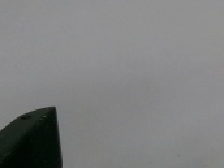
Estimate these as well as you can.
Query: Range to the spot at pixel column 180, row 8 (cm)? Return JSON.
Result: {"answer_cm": 25.5}
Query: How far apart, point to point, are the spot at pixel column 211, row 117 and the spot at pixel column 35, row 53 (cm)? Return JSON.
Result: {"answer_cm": 12.7}
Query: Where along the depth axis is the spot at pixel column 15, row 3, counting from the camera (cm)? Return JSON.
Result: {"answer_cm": 24.8}
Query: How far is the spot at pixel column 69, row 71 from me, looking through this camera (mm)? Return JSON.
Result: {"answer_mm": 196}
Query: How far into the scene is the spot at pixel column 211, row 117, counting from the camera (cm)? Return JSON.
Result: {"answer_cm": 17.1}
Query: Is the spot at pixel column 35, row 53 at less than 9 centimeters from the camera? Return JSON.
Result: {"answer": false}
